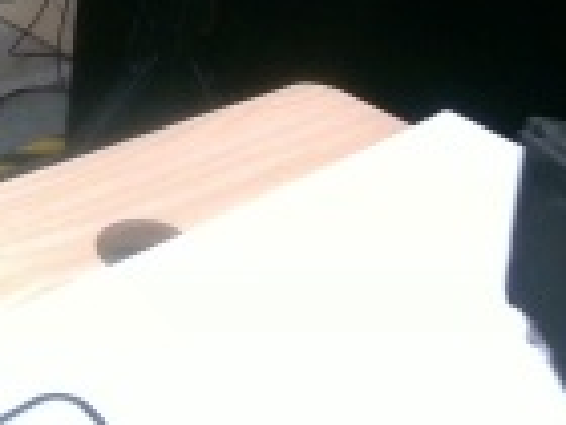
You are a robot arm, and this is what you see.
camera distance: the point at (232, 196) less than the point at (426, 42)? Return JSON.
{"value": true}
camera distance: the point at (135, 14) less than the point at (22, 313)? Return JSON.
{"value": false}
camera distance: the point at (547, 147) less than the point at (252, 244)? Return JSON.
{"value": true}
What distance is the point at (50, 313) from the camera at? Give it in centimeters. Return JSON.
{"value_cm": 34.1}
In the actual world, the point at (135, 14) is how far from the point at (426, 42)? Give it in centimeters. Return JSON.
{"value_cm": 46.8}
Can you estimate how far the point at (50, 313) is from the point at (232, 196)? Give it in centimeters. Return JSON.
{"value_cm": 16.0}
